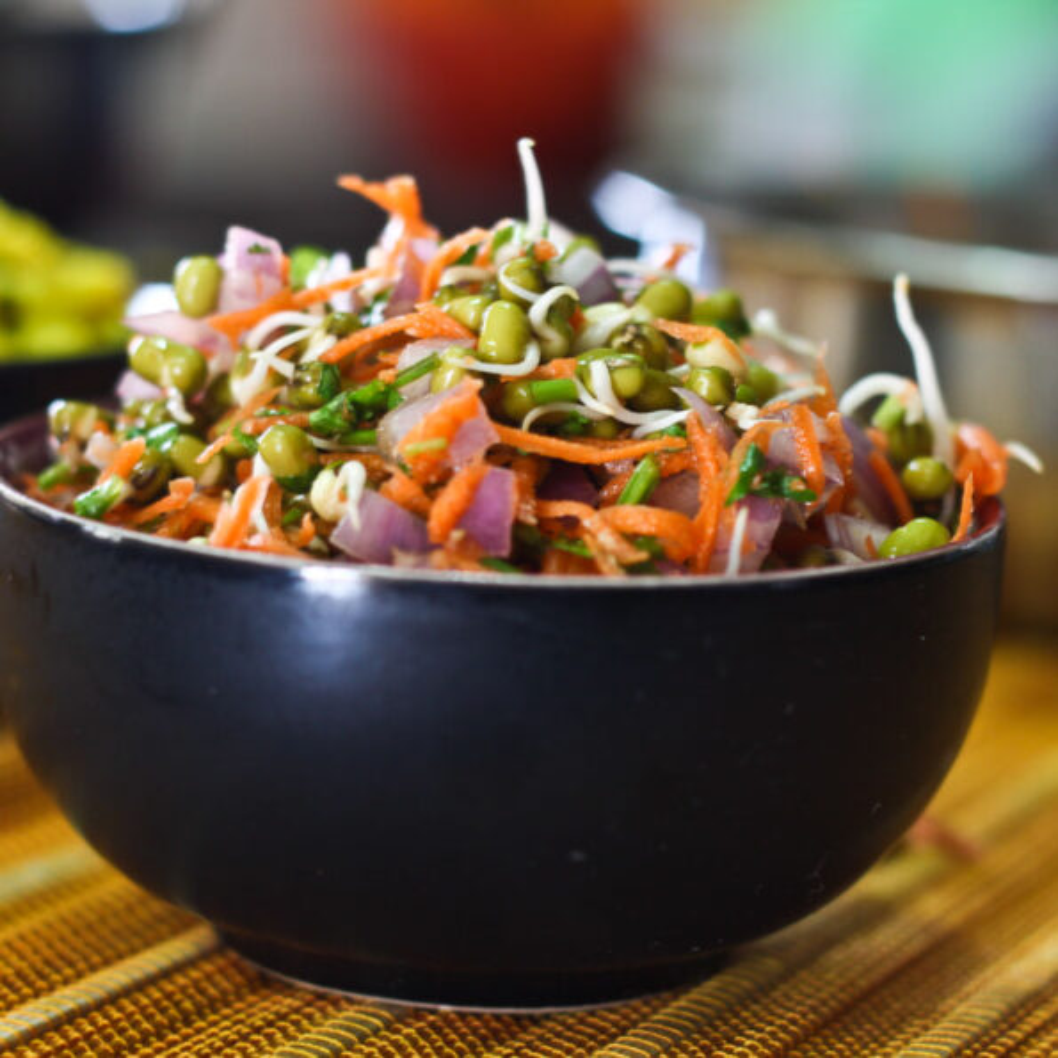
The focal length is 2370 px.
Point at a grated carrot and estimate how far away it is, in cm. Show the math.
Position in the image: (584, 448)
Edges: (500, 440), (685, 447)
Size in the image = sqrt((685 - 500)^2 + (447 - 440)^2) = 185 px
True size: about 2.2 cm
Depth = focal length * true size / size in the image = 2370 * 2.2 / 185 = 28.2 cm
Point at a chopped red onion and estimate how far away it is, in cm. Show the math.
Position in the image: (425, 406)
Edges: (379, 422), (498, 434)
Size in the image = sqrt((498 - 379)^2 + (434 - 422)^2) = 120 px
True size: about 1.4 cm
Depth = focal length * true size / size in the image = 2370 * 1.4 / 120 = 27.6 cm
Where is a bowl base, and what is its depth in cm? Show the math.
Position in the image: (470, 984)
Edges: (221, 934), (715, 969)
Size in the image = sqrt((715 - 221)^2 + (969 - 934)^2) = 495 px
True size: about 6.2 cm
Depth = focal length * true size / size in the image = 2370 * 6.2 / 495 = 29.7 cm
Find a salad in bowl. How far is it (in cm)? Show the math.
Position in the image: (511, 418)
Edges: (56, 404), (1037, 461)
Size in the image = sqrt((1037 - 56)^2 + (461 - 404)^2) = 983 px
True size: about 12.4 cm
Depth = focal length * true size / size in the image = 2370 * 12.4 / 983 = 29.9 cm
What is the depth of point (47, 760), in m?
0.30
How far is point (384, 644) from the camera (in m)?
0.27
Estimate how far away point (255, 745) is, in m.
0.27
